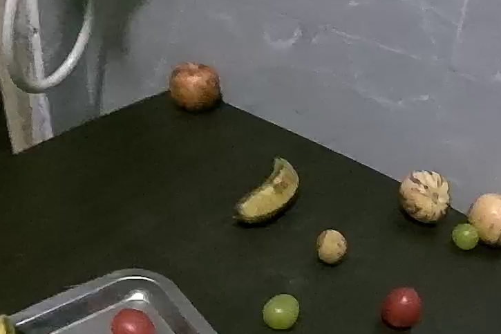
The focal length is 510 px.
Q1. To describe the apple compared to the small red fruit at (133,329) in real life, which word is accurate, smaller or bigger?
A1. Bigger.

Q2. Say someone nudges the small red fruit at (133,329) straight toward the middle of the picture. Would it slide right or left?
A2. Right.

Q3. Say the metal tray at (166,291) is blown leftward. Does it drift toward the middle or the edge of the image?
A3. The edge.

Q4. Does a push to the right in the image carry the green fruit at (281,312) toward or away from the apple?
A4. Away from.

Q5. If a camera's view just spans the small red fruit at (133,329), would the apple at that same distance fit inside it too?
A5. No.

